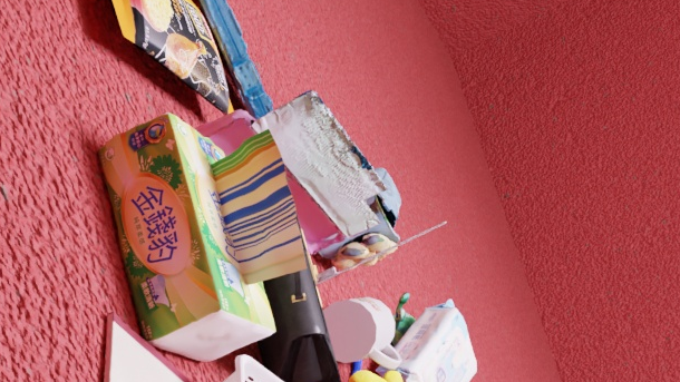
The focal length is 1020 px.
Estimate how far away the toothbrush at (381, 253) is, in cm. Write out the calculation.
Edges: (318, 282), (447, 222)
Real size across the line of sight ≈ 17.7 cm
Size in pixels = √((447 - 318)² + (282 - 222)²) = 142 px
Distance = focal length · real size / size in pixels = 1020 · 17.7 / 142 = 127.1 cm
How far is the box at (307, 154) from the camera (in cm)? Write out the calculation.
Edges: (200, 127), (398, 238)
Real size across the line of sight ≈ 24.6 cm
Size in pixels = √((398 - 200)² + (238 - 127)²) = 227 px
Distance = focal length · real size / size in pixels = 1020 · 24.6 / 227 = 110.5 cm
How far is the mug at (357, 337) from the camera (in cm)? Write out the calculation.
Edges: (326, 324), (395, 324)
Real size across the line of sight ≈ 8.5 cm
Size in pixels = 395 - 326 = 69 px
Distance = focal length · real size / size in pixels = 1020 · 8.5 / 69 = 125.7 cm
